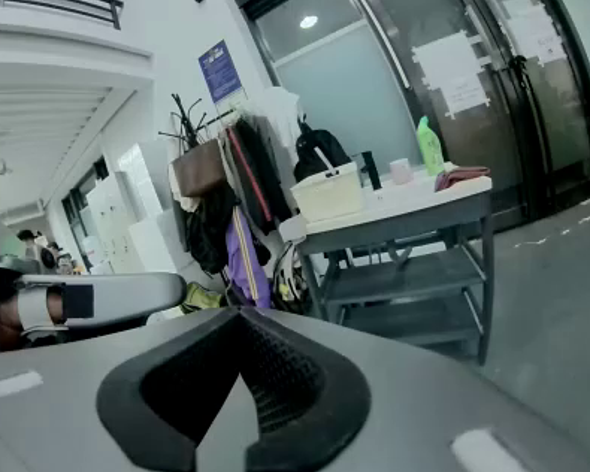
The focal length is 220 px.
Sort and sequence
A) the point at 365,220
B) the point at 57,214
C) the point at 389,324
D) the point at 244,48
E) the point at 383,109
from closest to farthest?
the point at 365,220 → the point at 389,324 → the point at 244,48 → the point at 383,109 → the point at 57,214

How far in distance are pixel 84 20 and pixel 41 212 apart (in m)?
5.070

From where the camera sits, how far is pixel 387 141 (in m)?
1.674

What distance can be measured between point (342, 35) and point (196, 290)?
2.420m

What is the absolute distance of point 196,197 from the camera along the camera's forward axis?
1311mm

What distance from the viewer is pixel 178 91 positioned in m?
1.577

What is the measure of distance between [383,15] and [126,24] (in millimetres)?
2715

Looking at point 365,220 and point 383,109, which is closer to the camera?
point 365,220

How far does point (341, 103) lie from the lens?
1.643 m

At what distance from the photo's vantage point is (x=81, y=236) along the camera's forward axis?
3592mm

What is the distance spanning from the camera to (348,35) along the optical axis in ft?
4.589

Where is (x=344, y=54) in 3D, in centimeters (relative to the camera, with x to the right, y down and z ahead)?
(46.8, -140.0, 147.5)

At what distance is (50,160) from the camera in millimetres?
2193

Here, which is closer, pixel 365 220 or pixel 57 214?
pixel 365 220

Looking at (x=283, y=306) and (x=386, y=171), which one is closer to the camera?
(x=283, y=306)

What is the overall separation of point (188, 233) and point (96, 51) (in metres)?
1.814

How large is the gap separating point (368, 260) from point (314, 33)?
190.0cm

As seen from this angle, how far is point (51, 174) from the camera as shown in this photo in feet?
8.609

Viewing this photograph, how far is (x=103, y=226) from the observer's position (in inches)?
77.38

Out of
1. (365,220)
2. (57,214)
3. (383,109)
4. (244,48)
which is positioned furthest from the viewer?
(57,214)

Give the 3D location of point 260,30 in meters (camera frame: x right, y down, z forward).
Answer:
(-0.219, -1.872, 1.550)

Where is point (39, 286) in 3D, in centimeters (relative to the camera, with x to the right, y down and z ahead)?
(-14.2, 3.8, 8.0)

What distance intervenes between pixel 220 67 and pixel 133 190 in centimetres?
138.1
